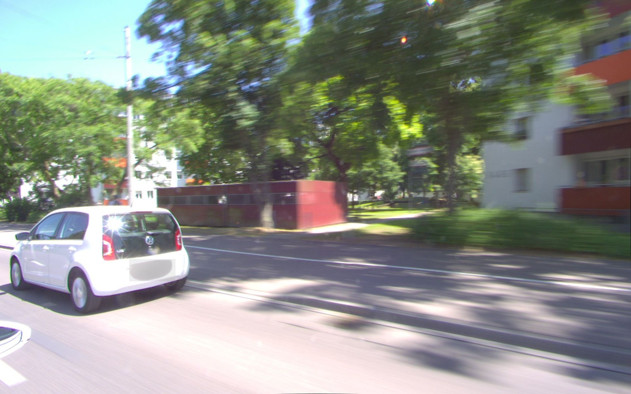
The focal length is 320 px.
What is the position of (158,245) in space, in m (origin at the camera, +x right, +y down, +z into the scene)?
(-2.27, 0.58, 4.65)

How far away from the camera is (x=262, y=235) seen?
12.4 metres

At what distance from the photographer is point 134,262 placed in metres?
4.32

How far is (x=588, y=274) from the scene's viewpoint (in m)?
5.75

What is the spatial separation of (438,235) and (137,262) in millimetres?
7171

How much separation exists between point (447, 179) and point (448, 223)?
131 centimetres

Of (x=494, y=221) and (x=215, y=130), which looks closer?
(x=494, y=221)

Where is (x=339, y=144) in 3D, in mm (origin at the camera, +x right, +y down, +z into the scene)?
(1853, -4405, 25467)

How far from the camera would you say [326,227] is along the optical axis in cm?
1670

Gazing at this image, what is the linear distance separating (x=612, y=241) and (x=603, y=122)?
9736 mm

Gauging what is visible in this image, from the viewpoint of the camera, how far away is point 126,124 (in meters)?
18.7

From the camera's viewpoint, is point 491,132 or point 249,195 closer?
point 491,132

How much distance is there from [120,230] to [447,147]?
8190 millimetres

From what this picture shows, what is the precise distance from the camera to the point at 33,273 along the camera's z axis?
5.42 m

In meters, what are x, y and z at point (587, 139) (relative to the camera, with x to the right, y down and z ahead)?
(11.98, -2.71, 14.25)

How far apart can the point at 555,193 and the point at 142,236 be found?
18.2m

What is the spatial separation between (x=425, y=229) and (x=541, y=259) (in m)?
2.73

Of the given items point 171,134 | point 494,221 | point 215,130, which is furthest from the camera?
point 171,134

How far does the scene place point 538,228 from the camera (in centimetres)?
772

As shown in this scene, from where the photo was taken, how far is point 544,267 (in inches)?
248

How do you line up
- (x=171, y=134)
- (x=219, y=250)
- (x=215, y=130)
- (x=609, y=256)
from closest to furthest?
(x=609, y=256) < (x=219, y=250) < (x=215, y=130) < (x=171, y=134)

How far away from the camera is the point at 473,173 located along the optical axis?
32624 millimetres
